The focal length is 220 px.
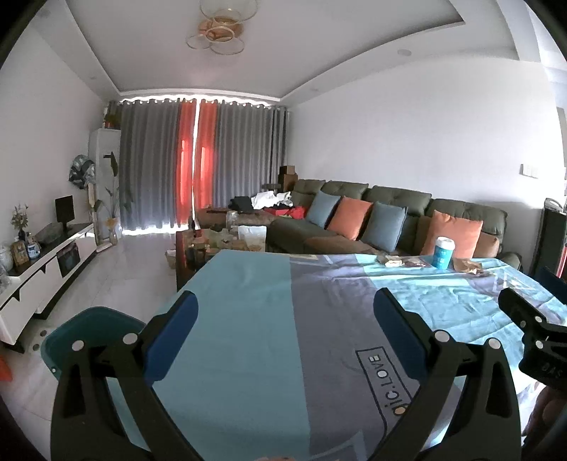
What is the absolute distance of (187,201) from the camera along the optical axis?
3.461m

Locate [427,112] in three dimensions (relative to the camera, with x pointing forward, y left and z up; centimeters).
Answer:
(163.0, -145.4, 121.5)

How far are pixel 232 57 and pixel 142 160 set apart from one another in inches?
86.19

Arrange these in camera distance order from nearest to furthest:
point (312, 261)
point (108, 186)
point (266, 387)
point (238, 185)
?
point (266, 387)
point (312, 261)
point (108, 186)
point (238, 185)

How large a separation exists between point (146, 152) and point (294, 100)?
2.756 metres

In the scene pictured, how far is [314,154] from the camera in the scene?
131.80 inches

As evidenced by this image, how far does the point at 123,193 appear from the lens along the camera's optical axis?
2873 mm

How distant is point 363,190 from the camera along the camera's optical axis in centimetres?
223.3

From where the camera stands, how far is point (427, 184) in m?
1.760

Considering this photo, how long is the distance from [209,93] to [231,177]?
1.599 metres

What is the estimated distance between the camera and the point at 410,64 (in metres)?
1.619

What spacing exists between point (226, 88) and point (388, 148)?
9.003 ft

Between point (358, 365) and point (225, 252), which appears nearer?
point (358, 365)

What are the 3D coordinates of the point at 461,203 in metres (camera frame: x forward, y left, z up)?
(1.328, -1.436, 0.221)

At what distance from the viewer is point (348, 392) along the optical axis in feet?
0.529

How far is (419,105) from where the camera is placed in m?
1.693

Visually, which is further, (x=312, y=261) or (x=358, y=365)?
(x=312, y=261)
